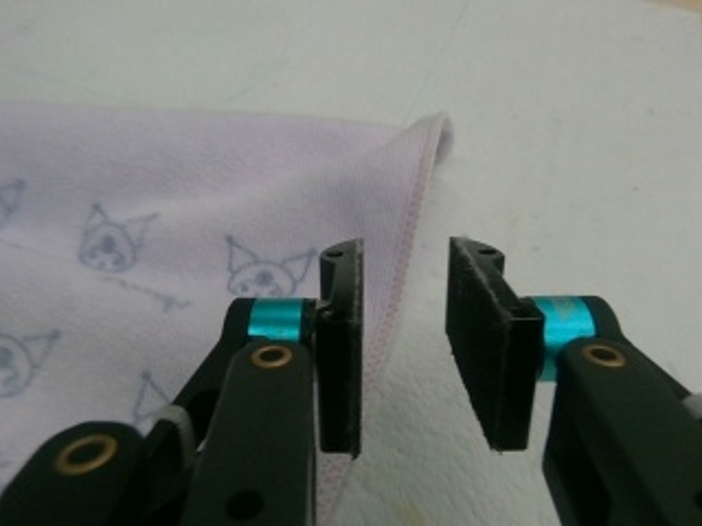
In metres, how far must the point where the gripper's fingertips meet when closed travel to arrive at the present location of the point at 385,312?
0.034

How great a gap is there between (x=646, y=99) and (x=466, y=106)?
0.085 metres

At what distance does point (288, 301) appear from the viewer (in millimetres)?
83

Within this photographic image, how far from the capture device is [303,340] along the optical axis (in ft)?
0.257

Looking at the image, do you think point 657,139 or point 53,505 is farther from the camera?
point 657,139

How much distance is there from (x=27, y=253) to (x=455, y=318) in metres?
0.143

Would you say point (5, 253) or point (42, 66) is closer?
point (5, 253)

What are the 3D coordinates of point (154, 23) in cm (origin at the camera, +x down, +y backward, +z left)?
(-12.4, -24.5, 10.1)

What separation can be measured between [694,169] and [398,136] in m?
0.120

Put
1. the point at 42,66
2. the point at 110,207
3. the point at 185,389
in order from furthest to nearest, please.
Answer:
the point at 42,66 → the point at 110,207 → the point at 185,389

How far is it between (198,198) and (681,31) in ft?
0.869

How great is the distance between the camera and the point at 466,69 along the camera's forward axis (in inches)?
8.86

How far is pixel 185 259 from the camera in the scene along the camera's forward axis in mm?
161

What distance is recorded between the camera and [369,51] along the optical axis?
0.761 ft

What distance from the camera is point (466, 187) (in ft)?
0.586

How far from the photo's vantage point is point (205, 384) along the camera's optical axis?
7.2 cm

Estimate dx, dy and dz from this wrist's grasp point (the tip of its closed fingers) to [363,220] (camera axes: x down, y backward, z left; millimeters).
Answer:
(-21, -48, 6)

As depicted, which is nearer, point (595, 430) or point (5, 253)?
point (595, 430)

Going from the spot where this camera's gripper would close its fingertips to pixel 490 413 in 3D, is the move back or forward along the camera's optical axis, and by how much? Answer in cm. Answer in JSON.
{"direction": "back", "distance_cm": 3.4}

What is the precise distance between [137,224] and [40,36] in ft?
0.470

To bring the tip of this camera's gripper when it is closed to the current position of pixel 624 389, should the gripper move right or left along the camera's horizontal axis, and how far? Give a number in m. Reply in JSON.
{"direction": "right", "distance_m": 0.025}

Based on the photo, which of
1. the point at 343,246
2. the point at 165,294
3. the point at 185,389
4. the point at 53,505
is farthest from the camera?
the point at 165,294

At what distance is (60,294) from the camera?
0.144 meters

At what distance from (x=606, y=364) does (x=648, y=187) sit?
0.146m

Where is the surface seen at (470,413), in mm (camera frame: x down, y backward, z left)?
(41, -128, -32)

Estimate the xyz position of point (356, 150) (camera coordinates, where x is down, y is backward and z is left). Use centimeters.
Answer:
(-4.2, -17.9, -0.2)

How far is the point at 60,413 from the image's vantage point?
11.4 centimetres
